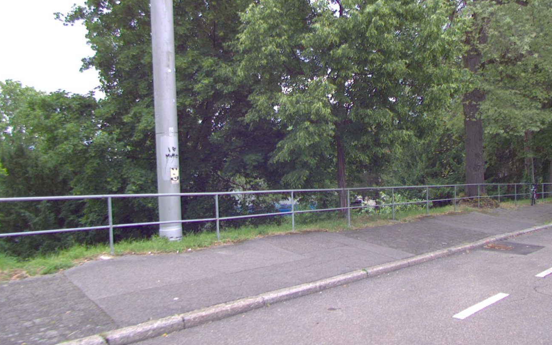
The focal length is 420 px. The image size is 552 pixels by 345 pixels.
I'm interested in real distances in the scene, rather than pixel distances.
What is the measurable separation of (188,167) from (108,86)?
3.35 meters

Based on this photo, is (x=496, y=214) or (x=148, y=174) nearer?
(x=496, y=214)

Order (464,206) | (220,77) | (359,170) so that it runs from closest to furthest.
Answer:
(220,77), (359,170), (464,206)

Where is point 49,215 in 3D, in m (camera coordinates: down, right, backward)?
(1.48, -8.03, -14.52)

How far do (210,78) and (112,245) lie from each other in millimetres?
8013

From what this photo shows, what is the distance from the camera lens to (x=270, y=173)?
12.5 metres

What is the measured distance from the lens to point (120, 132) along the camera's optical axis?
484 inches

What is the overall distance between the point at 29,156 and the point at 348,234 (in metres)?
12.0

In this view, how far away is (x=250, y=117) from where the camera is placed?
401 inches

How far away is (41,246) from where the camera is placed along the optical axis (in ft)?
45.4

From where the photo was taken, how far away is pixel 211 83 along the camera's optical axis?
10871 mm

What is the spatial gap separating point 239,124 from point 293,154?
91.3 inches

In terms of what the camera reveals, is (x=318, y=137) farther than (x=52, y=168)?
No

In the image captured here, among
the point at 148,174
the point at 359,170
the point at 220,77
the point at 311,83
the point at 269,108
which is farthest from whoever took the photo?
the point at 148,174

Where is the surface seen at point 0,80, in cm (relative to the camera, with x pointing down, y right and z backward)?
(-972, -3026, -4445)

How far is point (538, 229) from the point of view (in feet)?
39.5

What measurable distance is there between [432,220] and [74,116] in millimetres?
10609

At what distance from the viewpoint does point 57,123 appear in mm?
12902

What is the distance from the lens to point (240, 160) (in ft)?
41.0

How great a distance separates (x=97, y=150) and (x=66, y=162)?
1.16m

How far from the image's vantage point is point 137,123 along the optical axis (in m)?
10.9

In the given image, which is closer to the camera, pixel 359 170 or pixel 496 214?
pixel 359 170

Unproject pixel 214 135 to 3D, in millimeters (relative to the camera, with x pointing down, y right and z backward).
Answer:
(-962, -1695, -11378)
